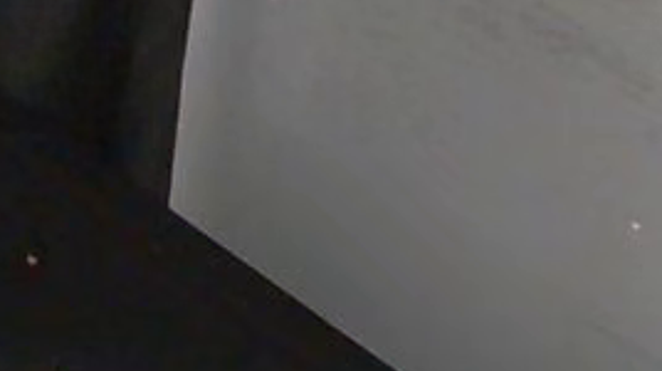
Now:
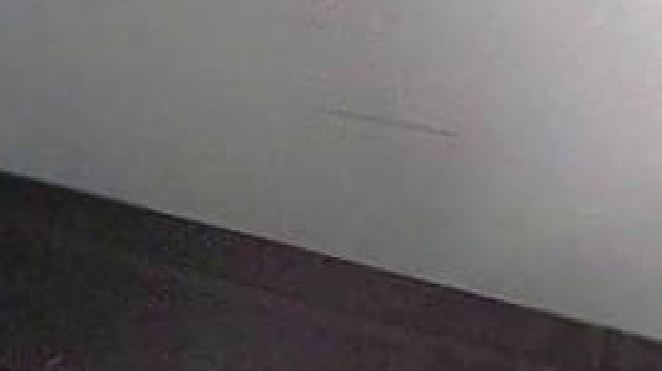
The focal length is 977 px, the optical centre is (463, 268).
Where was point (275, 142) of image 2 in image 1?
[533, 333]
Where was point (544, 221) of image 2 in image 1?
out of view
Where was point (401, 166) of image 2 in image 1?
out of view
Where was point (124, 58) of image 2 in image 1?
[424, 210]
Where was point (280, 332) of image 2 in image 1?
out of view
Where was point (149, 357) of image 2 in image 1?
out of view
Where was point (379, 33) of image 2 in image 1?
out of view
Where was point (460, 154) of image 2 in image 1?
out of view
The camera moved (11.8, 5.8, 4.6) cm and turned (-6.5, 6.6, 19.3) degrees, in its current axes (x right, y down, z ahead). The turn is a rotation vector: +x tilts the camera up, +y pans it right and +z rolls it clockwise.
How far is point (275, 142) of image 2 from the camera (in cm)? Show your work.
Match in image 1: (533, 333)
Lens distortion: small
With the camera's turn undone = (533, 333) rotated by (6.5, -6.6, -19.3) degrees = (421, 216)
Disparity in x = 421 − 275 = 146 px
Pixels from centre = 421 − 463 = -42 px
Depth = (focal length × move right − pixels from centre × move ahead) / disparity = (977 × 11.8 − (-42) × 4.6) / 146 = (11528.6 − (-193.2)) / 146 = 11721.8 / 146 = 80.3 cm
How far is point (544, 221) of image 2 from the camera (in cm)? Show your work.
Match in image 1: out of view, so can't triangulate
Estimated depth ≈ 74.8 cm
